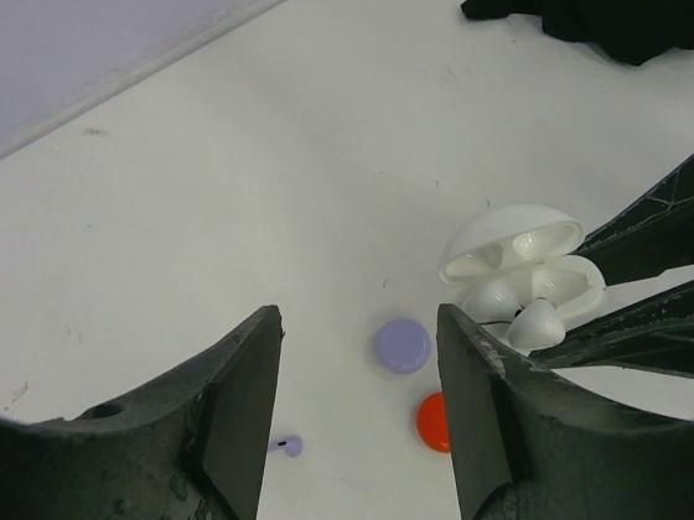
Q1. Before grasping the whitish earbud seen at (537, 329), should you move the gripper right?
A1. Yes

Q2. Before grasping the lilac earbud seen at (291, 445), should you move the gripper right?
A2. No

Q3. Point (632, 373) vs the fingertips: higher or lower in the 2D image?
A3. In the 2D image, point (632, 373) appears lower than the fingertips.

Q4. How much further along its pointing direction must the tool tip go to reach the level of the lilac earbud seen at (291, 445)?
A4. 0.055 m more.

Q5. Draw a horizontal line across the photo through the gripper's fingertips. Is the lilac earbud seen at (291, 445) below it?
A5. Yes.

